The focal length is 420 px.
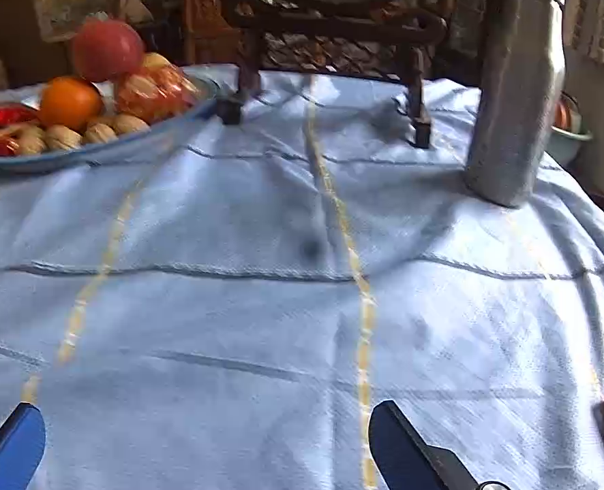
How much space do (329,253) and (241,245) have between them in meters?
0.056

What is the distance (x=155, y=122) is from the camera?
383mm

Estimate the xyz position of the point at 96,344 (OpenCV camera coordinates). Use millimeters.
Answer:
(-103, 50, 189)

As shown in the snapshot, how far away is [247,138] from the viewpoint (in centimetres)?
40.7

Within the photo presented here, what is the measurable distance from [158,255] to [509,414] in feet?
0.728

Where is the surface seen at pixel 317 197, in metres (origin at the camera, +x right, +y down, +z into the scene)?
(0.012, -0.036, 0.322)

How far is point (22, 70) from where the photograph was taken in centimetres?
178.2

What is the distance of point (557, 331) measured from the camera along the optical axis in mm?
228

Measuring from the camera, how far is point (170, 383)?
0.178 m

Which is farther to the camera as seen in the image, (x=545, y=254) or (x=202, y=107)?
(x=202, y=107)

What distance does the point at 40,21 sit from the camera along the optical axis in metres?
1.680

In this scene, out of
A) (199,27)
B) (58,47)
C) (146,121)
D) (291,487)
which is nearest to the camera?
(291,487)

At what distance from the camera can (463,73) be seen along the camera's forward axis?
1541 millimetres

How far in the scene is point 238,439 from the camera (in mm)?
160

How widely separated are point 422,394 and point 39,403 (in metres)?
0.183

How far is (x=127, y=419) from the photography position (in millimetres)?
160

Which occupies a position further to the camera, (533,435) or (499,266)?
(499,266)

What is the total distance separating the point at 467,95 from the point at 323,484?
60.3cm

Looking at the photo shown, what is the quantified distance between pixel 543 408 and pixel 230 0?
0.459m

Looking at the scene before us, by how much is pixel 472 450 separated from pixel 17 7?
246.8cm

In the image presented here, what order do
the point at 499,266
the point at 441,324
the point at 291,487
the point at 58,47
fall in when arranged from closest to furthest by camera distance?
the point at 291,487 → the point at 441,324 → the point at 499,266 → the point at 58,47

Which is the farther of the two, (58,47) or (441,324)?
(58,47)

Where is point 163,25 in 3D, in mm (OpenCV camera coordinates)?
(-1061, -1898, 3070)
